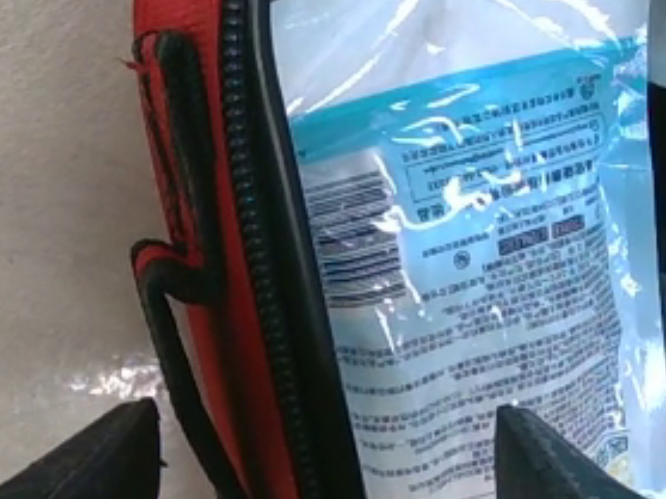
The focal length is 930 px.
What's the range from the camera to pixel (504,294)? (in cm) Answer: Around 19.1 cm.
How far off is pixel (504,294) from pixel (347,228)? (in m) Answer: About 0.037 m apart.
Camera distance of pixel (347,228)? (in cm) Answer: That's 17.9 cm.
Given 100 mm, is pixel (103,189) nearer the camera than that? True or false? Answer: False
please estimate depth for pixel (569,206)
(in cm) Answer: 19.2 cm from the camera.
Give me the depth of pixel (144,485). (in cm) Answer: That's 13.7 cm.
